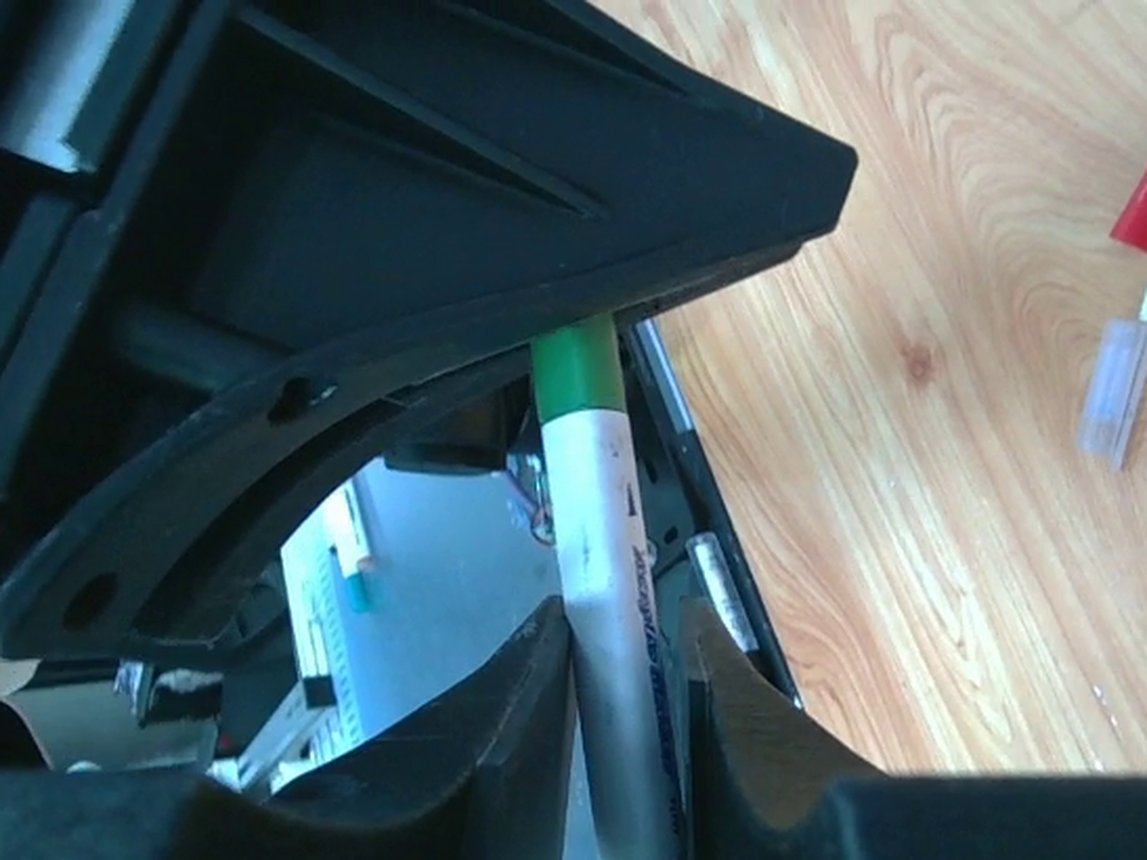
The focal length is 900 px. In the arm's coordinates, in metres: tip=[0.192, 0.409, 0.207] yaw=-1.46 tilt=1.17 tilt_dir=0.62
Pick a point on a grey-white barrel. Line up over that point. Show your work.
Grey-white barrel: at (604, 546)
Going straight down, the gripper lands at: (630, 616)
Offset right in the image ≈ 0.016 m, ignoring height (the point only appears left of the landing spot because of the viewpoint)
Offset up in the image ≈ 0.011 m
Image right, in the arm's axes = (cos(yaw), sin(yaw)) = (cos(-1.46), sin(-1.46)) = (0.111, -0.994)
Image up, in the arm's axes = (-sin(yaw), cos(yaw)) = (0.994, 0.111)
Move = offset right · image right + offset up · image up = 0.016 · (0.111, -0.994) + 0.011 · (0.994, 0.111) = (0.013, -0.015) m
Goal = tip + move = (0.192, 0.409) + (0.013, -0.015) = (0.205, 0.394) m
Distance to move = √(0.013² + (-0.015)²) = 0.01985 m
Lined up before moving (within 0.02 m)? 0.01985 < 0.02, so yes
